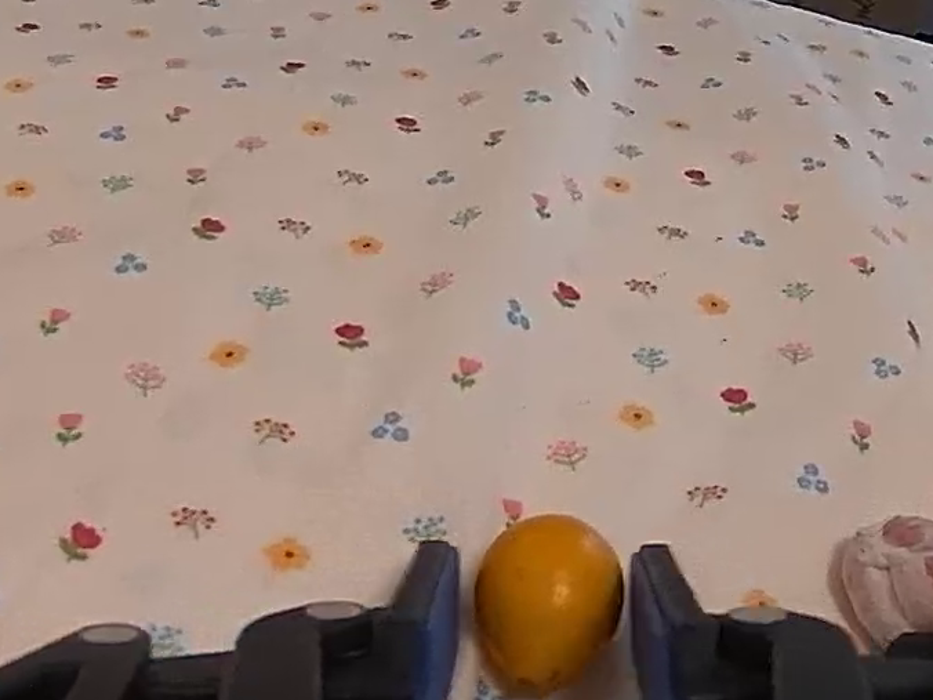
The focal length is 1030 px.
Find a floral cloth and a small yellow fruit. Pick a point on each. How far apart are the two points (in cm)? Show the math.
Floral cloth: at (58, 272), depth ~ 20.6 cm
Small yellow fruit: at (548, 584), depth ~ 15.4 cm
Gap in the image plane ~ 11.9 cm
Depth gap = 20.6 - 15.4 = 5.2 cm
Total distance = sqrt(gap in the image plane**2 + depth gap**2) = sqrt(11.9**2 + 5.2**2) = 13.0 cm
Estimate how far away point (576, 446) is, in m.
0.202
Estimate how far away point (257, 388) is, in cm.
19.5
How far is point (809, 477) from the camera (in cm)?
20.6
